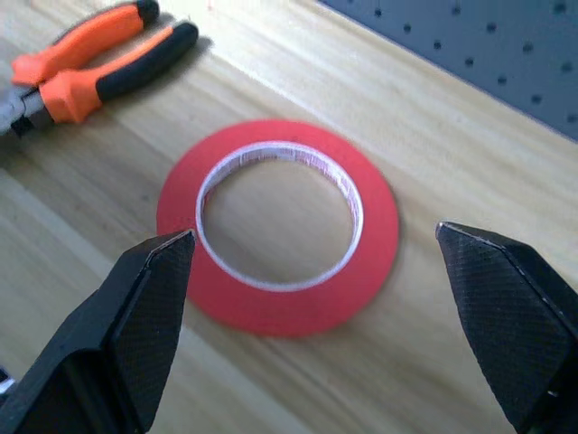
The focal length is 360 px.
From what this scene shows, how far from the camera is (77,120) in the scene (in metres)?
0.190

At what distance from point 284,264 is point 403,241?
0.063 metres

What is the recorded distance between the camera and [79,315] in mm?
61

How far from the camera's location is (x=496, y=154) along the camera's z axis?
22.2cm

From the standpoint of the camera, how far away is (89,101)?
7.44 inches

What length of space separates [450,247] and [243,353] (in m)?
0.094

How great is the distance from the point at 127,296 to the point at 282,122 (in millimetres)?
162

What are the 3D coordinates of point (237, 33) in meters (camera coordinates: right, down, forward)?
(-0.036, -0.131, 0.254)

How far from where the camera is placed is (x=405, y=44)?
0.854ft

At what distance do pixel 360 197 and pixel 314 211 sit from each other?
0.025 m

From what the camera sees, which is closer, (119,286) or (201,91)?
(119,286)

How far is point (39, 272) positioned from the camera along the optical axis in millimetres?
157

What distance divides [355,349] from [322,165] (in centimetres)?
9.9

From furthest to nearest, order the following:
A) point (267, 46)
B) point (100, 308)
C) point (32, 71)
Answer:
1. point (267, 46)
2. point (32, 71)
3. point (100, 308)

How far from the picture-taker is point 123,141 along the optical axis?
0.638 feet

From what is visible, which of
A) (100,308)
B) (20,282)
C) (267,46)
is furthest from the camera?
(267,46)

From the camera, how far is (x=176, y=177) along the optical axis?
182 millimetres

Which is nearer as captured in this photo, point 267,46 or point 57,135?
point 57,135

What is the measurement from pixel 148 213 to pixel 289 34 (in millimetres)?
172

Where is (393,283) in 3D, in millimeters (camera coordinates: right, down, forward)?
(51, 33, 168)

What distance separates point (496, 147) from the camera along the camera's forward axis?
0.225 m

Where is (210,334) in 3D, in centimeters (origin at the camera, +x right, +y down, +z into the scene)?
(-3.2, 5.1, 14.9)
